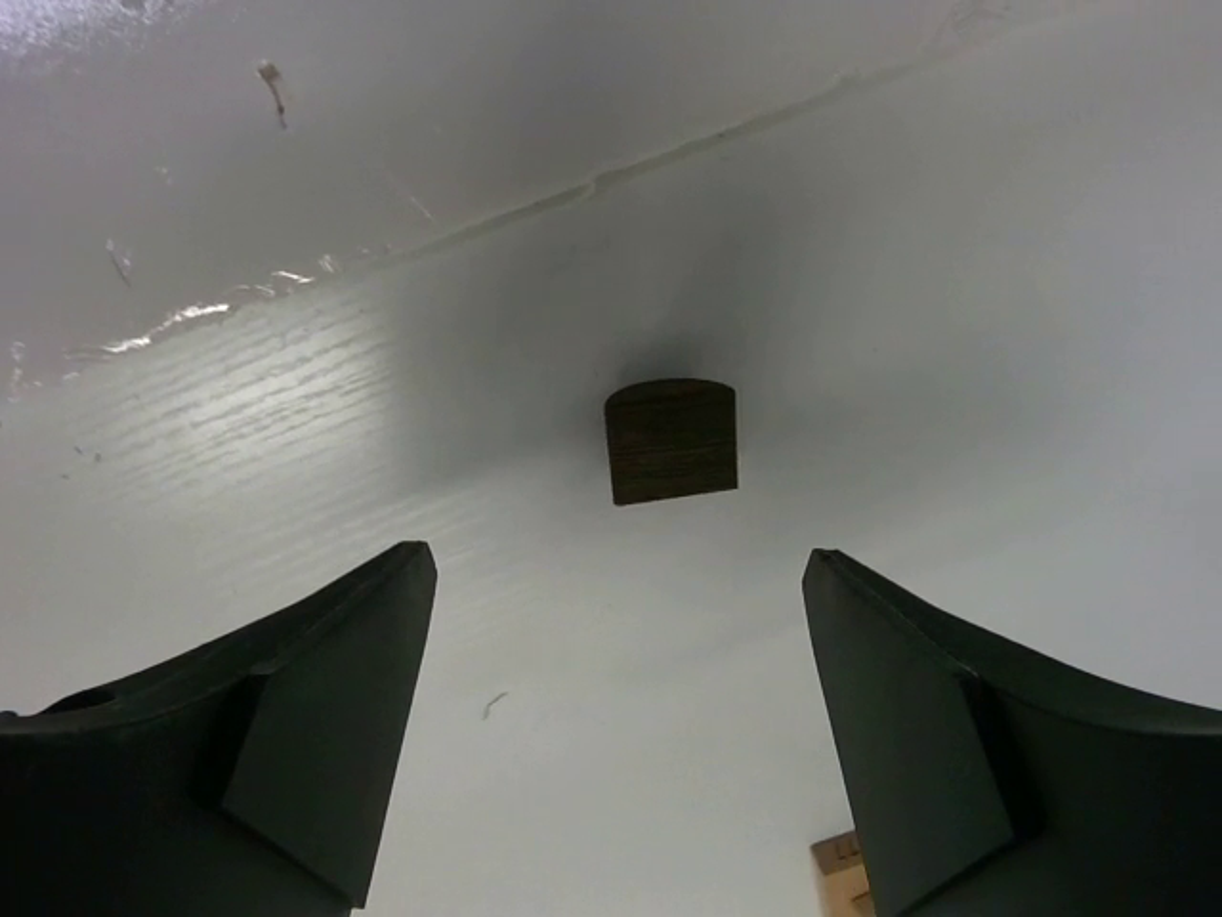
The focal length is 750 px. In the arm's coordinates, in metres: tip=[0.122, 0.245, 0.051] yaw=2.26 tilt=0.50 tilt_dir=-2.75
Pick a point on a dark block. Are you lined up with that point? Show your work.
Dark block: pixel (673, 430)
Going straight down, the gripper lands at: (571, 454)
Offset right in the picture ≈ 0.026 m
Offset up in the picture ≈ 0.010 m
Picture right, in the arm's axes = (cos(yaw), sin(yaw)) = (cos(2.26), sin(2.26)) = (-0.636, 0.772)
Picture up, in the arm's axes = (-sin(yaw), cos(yaw)) = (-0.772, -0.636)
Move = offset right × picture right + offset up × picture up = 0.026 × (-0.636, 0.772) + 0.010 × (-0.772, -0.636) = (-0.024, 0.014) m
Target = tip + move = (0.122, 0.245) + (-0.024, 0.014) = (0.098, 0.259) m
Length of the move = √((-0.024)² + 0.014²) = 0.028 m
Lined up (within 0.02 m)? 0.028 ≥ 0.02, so no
